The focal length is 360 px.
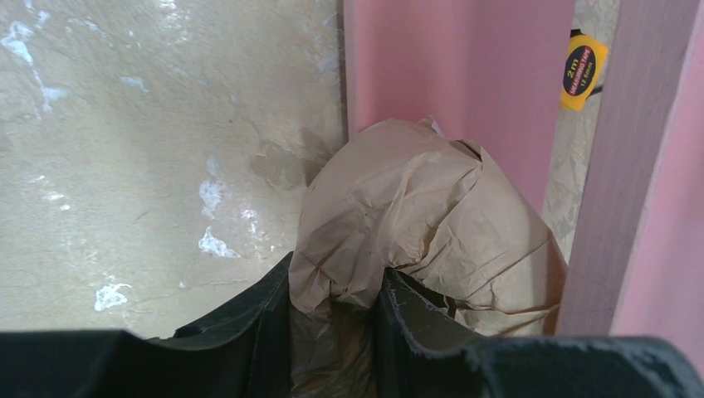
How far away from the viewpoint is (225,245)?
24.3cm

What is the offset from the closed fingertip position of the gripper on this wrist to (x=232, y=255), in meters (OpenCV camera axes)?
(-0.079, 0.014, 0.099)

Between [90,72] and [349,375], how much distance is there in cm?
19.7

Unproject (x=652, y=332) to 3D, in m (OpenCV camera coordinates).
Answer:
(0.085, 0.038, 0.101)

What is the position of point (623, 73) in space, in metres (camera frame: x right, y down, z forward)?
(0.059, -0.028, 0.078)

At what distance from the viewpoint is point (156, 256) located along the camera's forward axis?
227 mm

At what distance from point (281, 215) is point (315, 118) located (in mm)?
71

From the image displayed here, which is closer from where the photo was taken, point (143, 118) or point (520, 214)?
point (520, 214)

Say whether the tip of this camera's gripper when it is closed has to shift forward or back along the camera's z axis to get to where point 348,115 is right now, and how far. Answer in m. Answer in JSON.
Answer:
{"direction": "forward", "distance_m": 0.085}

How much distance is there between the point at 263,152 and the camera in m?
0.234

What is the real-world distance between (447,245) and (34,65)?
21.5 cm

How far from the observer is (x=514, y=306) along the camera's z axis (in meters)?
0.134

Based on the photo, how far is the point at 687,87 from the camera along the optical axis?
0.071 metres

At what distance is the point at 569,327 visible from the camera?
0.337 feet

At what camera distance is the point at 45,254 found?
0.663ft

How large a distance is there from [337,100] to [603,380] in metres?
0.232

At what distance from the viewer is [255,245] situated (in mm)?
252

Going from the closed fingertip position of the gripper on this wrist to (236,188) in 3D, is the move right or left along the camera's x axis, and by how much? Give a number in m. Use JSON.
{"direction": "left", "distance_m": 0.072}

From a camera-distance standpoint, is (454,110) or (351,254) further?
(454,110)

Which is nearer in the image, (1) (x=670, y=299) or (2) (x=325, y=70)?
(1) (x=670, y=299)

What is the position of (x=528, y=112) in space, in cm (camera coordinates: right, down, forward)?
(13.5, -6.9, 28.0)

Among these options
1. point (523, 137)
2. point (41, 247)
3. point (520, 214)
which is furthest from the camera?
point (523, 137)

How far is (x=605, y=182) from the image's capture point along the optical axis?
3.40 inches

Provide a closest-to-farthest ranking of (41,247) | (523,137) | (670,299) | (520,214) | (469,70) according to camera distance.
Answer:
(670,299), (520,214), (41,247), (469,70), (523,137)

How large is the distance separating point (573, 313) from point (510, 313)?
35 millimetres

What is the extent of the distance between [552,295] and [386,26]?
17.4 centimetres

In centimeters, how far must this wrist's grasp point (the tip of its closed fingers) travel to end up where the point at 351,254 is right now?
2.6
